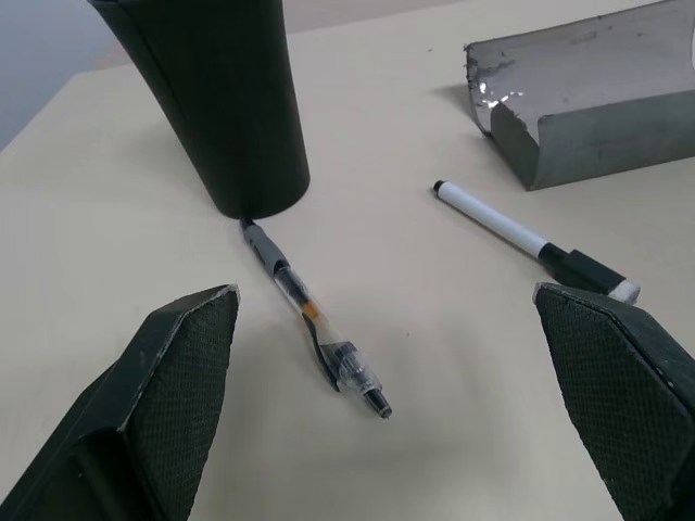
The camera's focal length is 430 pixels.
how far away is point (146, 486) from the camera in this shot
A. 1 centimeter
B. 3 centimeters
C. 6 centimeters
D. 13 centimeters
C
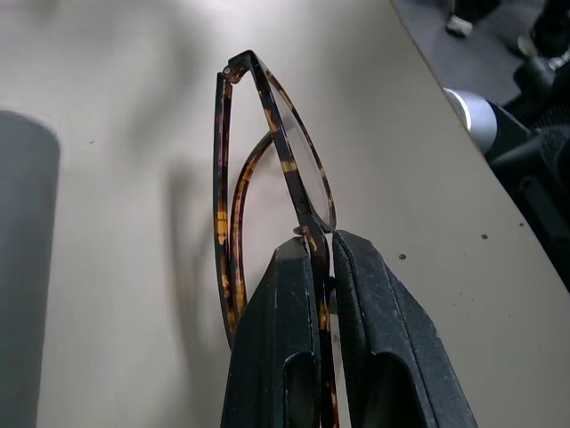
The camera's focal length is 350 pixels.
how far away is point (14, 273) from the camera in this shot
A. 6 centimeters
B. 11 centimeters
B
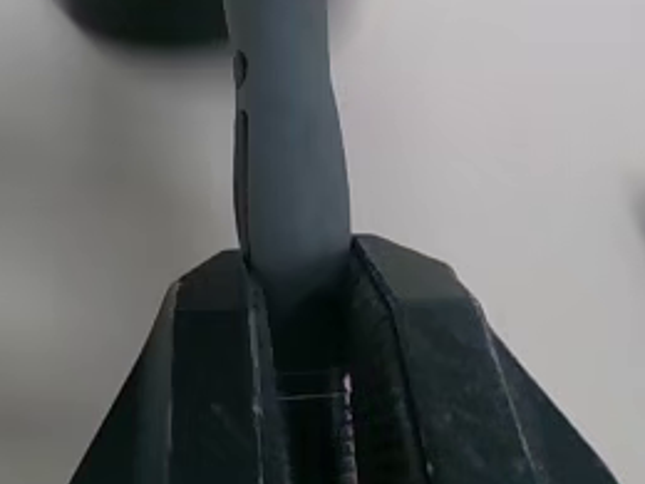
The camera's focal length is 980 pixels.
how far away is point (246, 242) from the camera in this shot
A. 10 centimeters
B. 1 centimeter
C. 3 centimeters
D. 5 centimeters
A
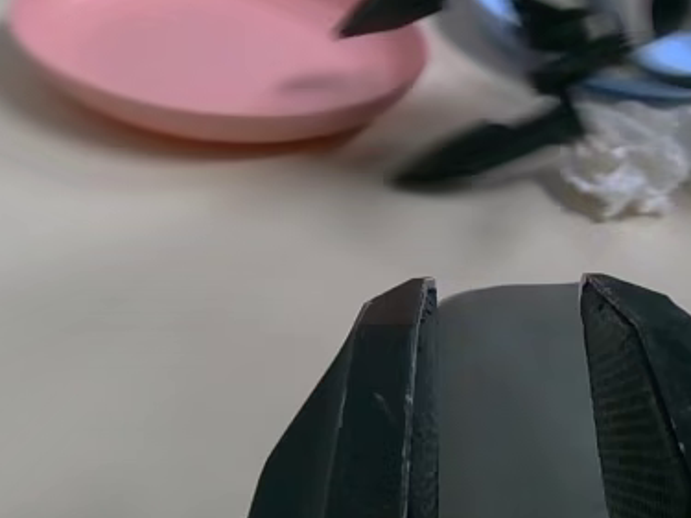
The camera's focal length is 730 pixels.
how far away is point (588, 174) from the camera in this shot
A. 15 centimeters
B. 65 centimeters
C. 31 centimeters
C
